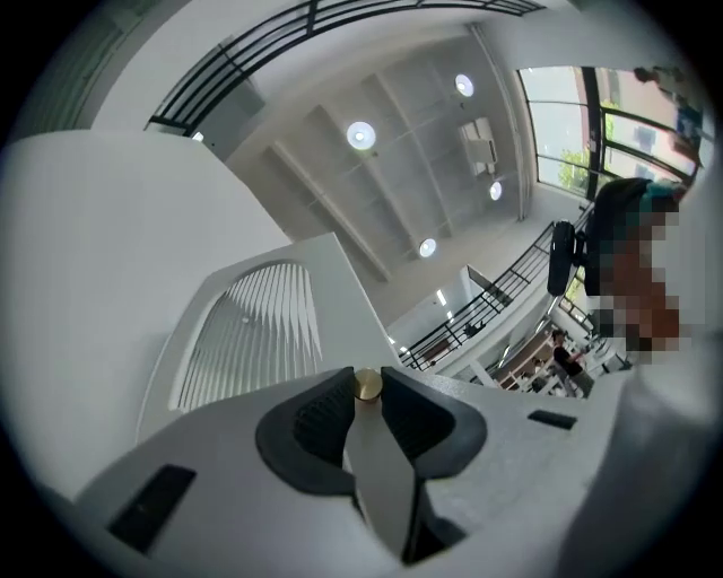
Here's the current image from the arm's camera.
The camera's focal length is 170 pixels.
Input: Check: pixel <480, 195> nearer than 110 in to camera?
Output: No
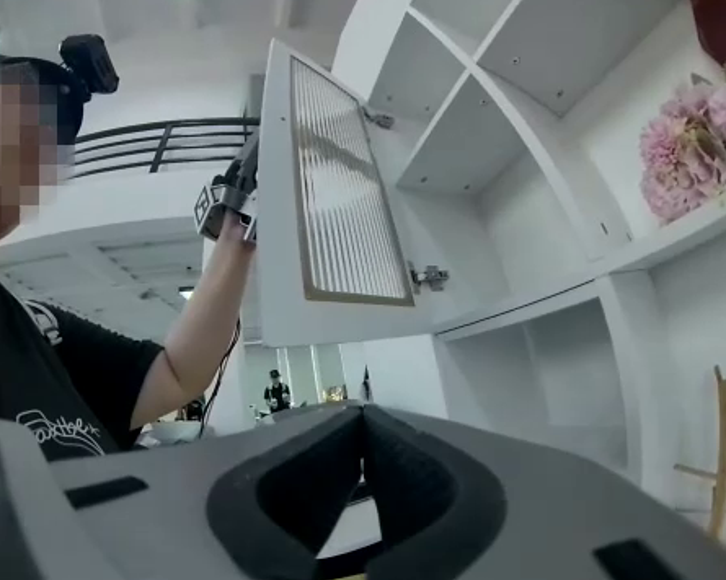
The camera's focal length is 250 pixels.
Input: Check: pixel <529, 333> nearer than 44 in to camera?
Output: Yes
